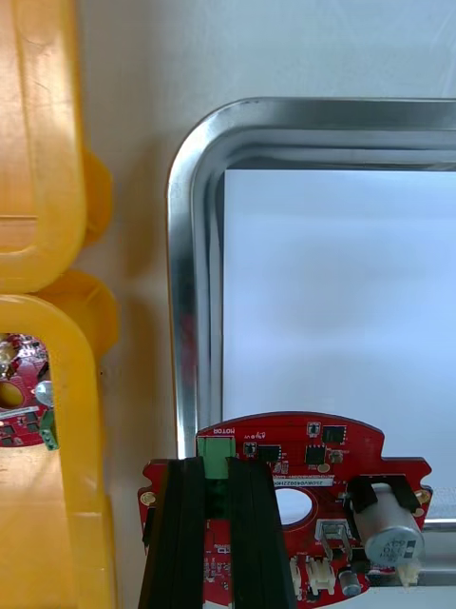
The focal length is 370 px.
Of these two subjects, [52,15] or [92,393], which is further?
[92,393]

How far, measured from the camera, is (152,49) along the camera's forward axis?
0.165 metres

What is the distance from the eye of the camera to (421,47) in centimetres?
16.7

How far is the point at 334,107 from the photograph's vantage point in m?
0.144

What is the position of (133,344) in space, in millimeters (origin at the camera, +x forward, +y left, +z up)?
(202, 46, -27)

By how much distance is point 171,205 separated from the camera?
0.154m

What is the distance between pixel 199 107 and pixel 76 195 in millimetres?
86

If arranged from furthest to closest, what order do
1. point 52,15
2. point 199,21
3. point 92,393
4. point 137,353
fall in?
1. point 137,353
2. point 199,21
3. point 92,393
4. point 52,15

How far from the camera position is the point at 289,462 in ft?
0.374

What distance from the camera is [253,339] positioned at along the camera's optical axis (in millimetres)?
200

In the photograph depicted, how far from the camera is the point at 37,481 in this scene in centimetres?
22.3

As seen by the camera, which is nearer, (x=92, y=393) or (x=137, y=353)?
(x=92, y=393)

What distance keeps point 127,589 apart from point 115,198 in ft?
0.842

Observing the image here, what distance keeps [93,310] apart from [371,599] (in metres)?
0.278

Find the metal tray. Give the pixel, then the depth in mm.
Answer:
(185, 286), 164 mm

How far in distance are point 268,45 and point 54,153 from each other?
113 mm

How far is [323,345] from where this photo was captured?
0.203 meters

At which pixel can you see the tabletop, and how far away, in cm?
[133,144], 17.5 cm

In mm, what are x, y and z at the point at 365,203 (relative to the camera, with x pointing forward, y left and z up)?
(183, -72, 45)
